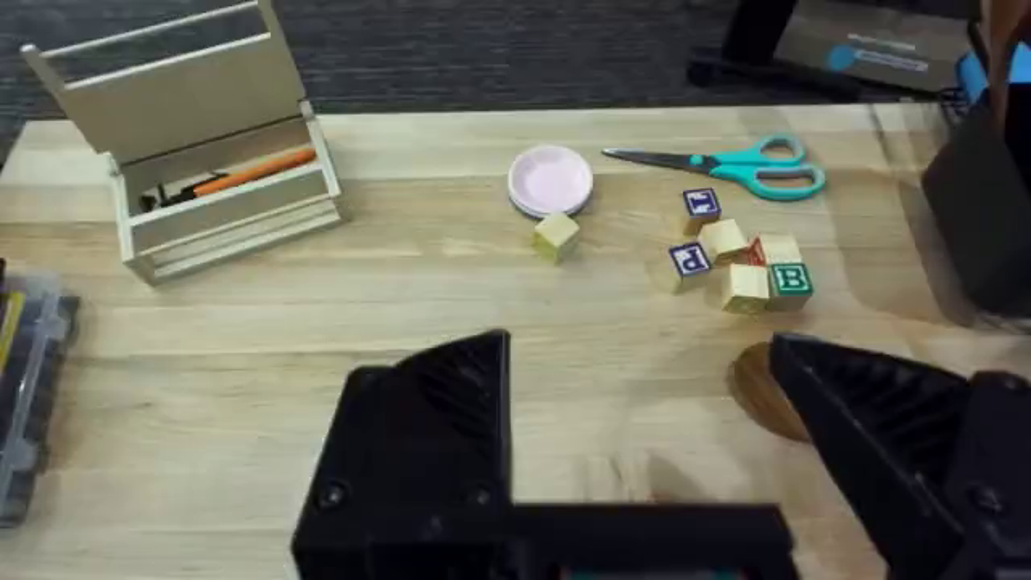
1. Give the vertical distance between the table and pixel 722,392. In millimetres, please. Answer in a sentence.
Pixel 722,392 is 0 mm above the table.
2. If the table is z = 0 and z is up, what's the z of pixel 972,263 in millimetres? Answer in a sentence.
Relative to the table, the height of pixel 972,263 is 56 mm.
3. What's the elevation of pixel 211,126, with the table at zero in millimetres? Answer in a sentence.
Pixel 211,126 is 58 mm above the table.
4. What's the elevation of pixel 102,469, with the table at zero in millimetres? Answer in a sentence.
Relative to the table, the height of pixel 102,469 is 0 mm.
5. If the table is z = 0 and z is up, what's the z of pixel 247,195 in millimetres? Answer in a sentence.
Measured up from the table, pixel 247,195 is at 38 mm.
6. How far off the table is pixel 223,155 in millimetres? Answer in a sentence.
Measured up from the table, pixel 223,155 is at 26 mm.
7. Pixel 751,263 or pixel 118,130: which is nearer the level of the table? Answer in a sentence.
The one that's lower is pixel 751,263.
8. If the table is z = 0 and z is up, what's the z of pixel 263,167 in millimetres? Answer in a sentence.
Measured up from the table, pixel 263,167 is at 17 mm.
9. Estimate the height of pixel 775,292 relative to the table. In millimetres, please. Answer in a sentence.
Relative to the table, the height of pixel 775,292 is 28 mm.
